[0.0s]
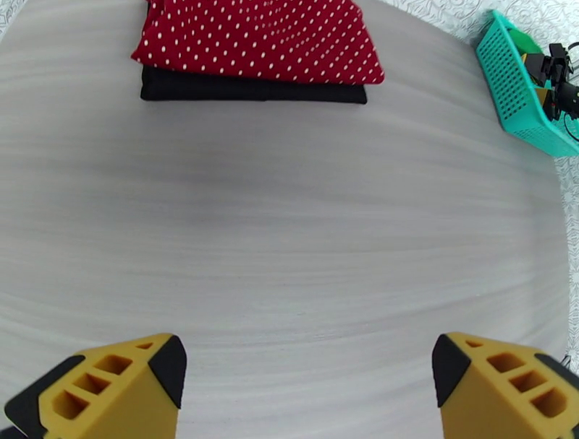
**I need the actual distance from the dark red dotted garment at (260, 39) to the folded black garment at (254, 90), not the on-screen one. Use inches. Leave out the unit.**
2.0

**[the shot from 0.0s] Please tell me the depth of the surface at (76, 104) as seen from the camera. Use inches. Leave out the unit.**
8.2

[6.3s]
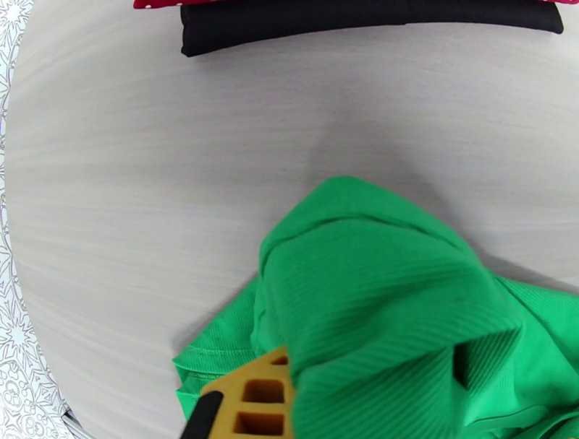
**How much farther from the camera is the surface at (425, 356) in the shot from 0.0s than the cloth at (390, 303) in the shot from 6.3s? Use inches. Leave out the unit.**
8.8

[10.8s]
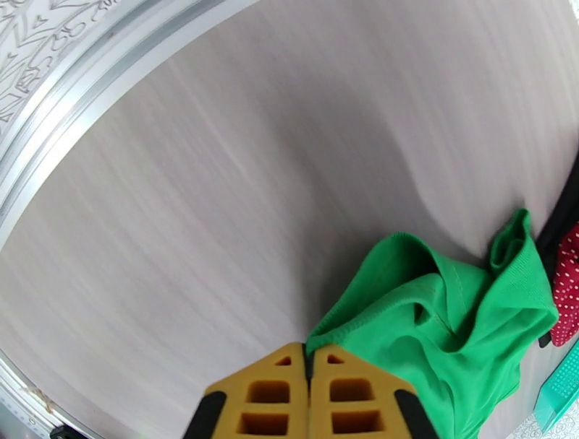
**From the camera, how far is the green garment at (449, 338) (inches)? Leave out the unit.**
7.5

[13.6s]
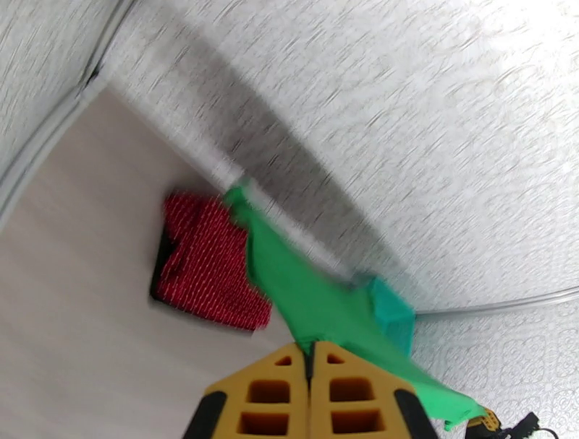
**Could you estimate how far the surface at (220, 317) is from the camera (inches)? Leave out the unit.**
19.9

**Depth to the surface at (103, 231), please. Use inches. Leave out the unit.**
15.7

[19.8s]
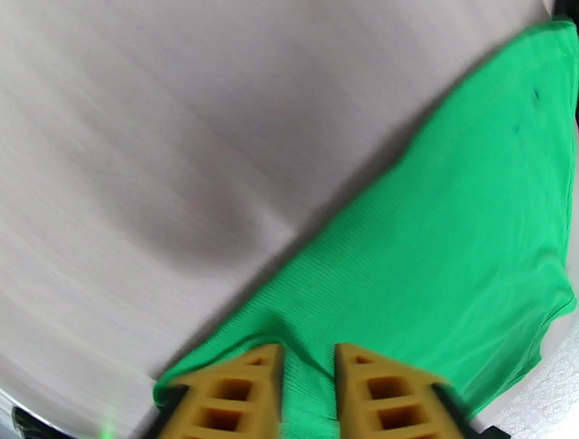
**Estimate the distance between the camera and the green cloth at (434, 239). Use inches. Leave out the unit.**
5.3

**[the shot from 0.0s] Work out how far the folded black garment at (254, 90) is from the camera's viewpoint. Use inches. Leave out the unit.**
10.2

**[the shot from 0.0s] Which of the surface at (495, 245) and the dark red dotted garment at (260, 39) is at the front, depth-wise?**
dark red dotted garment at (260, 39)

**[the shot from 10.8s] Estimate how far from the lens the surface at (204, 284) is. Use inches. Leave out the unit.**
6.0

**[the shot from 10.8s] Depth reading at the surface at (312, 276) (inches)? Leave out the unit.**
6.6

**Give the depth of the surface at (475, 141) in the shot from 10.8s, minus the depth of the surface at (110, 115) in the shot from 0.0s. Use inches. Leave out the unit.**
-2.0

